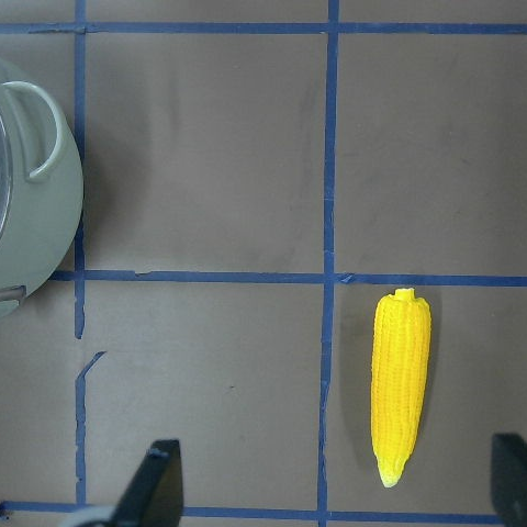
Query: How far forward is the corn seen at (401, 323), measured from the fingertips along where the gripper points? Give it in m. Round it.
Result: About 0.29 m.
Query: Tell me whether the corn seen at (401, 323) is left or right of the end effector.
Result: Right.
